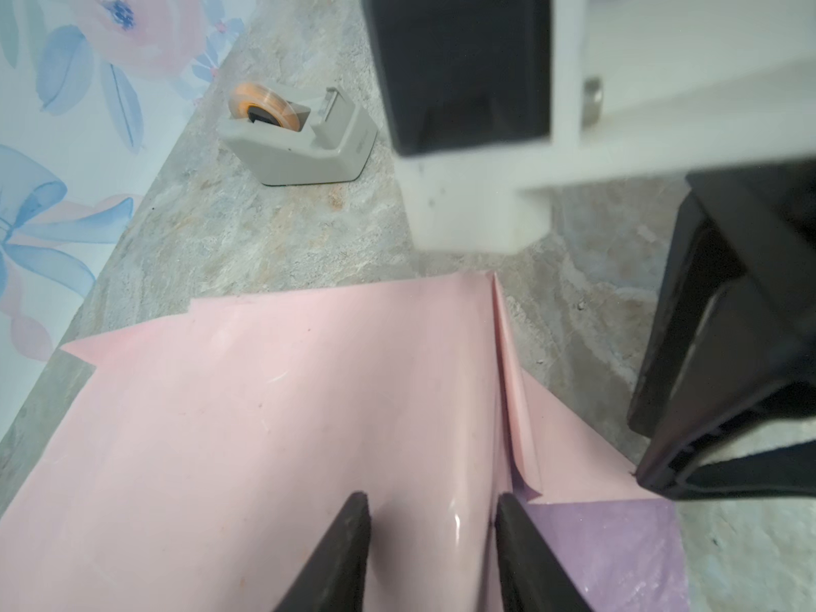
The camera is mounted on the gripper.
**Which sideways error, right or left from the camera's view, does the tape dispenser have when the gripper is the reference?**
left

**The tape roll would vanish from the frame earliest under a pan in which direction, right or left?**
right

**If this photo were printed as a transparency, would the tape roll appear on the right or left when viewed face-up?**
left

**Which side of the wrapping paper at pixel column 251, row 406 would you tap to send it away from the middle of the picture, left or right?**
right

